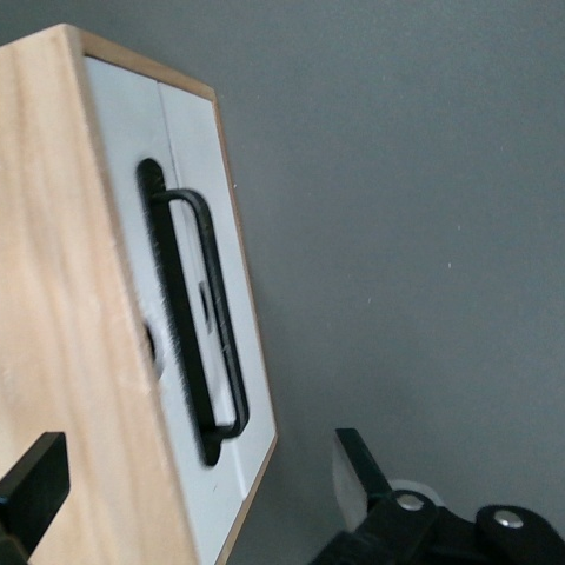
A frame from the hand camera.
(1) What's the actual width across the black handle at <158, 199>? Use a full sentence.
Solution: From the image, the width of the black handle at <158, 199> is estimated at 3.6 centimeters.
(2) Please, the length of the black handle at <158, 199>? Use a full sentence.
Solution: The estimate for the length of the black handle at <158, 199> is 16.7 centimeters.
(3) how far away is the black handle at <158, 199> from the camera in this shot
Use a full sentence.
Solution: Looking through the camera, the black handle at <158, 199> is about 27.5 centimeters away.
